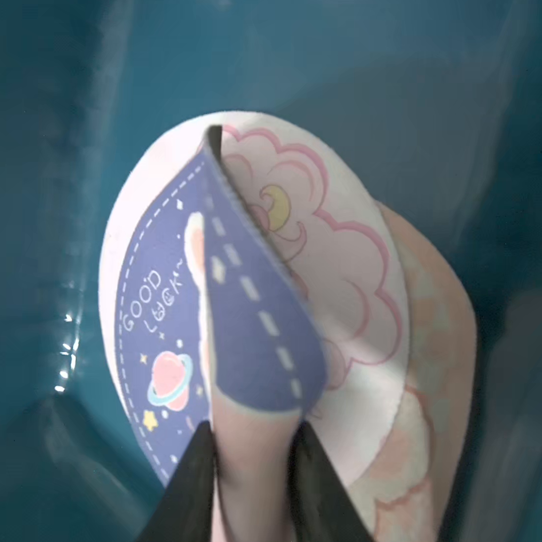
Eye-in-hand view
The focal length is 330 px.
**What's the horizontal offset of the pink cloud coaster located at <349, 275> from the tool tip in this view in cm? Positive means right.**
3.7

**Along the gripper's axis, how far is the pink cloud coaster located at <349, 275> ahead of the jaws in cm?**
4.8

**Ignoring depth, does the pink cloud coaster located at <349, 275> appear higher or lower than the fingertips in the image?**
higher

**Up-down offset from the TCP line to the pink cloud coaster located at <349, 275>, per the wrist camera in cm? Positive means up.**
2.2

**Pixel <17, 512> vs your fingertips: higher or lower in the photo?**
lower

